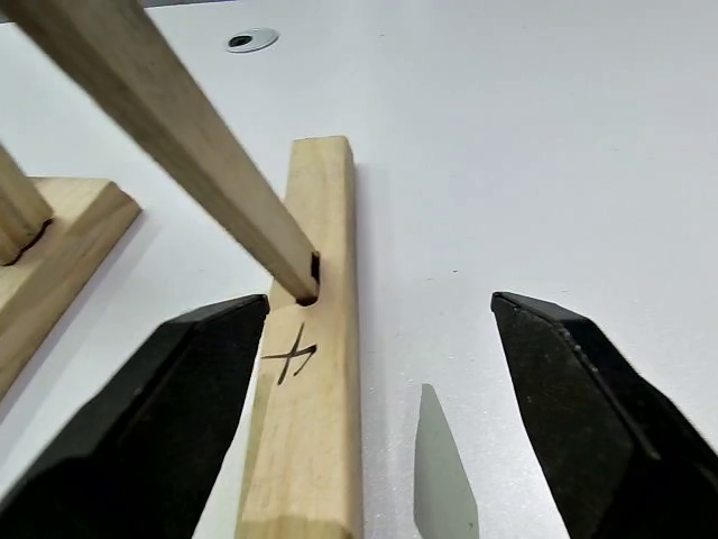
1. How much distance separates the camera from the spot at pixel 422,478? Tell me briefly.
Approximately 13.0cm.
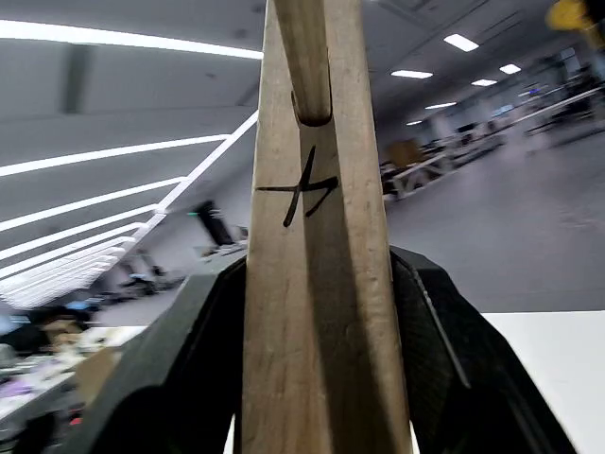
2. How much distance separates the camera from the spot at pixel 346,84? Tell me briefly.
Approximately 10.3cm.
